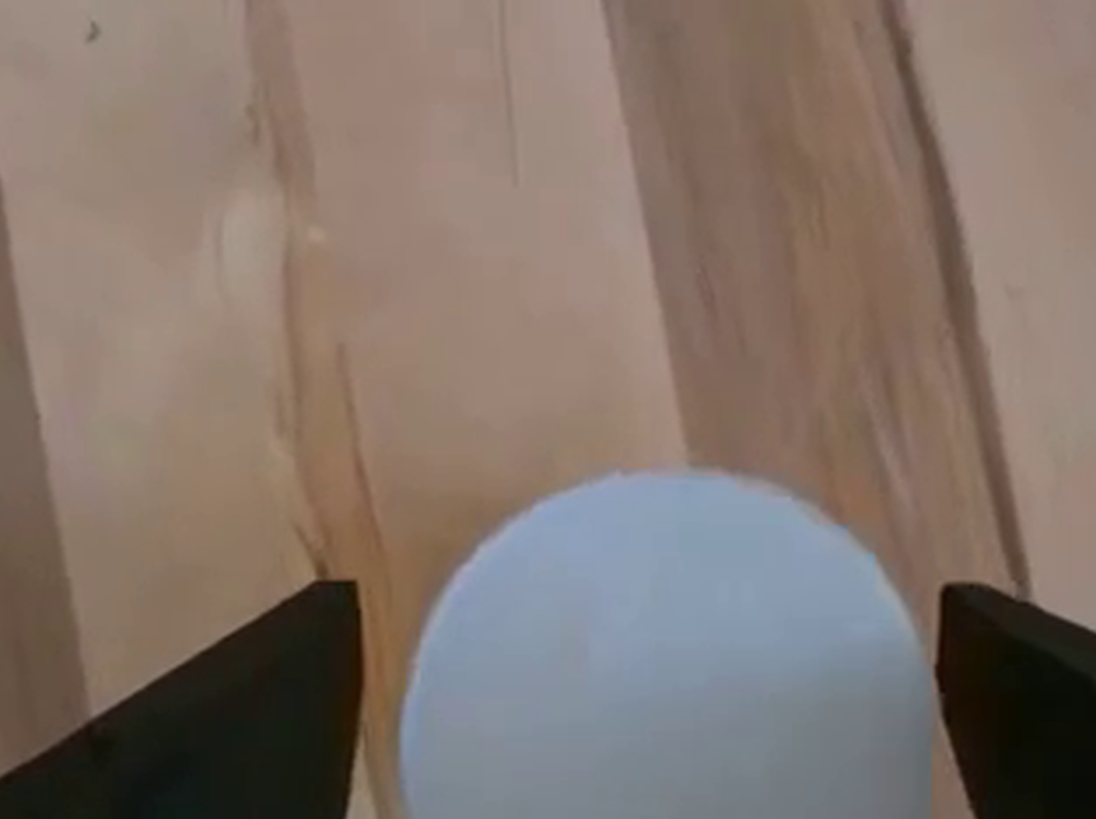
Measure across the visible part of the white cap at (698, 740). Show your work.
Real size: about 4.4 cm
Endpoints: (400, 740), (929, 740)
Size in the image = 929 - 400 = 529 px
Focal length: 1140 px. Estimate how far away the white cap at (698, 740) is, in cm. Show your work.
Depth = focal length * real size / size in the image = 1140 * 4.4 / 529 = 9.5 cm
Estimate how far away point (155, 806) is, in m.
0.065
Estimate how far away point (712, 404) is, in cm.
15.7
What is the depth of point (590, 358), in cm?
15.7
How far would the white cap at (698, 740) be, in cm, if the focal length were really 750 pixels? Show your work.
Depth = focal length * real size / size in the image = 750 * 4.4 / 529 = 6.2 cm
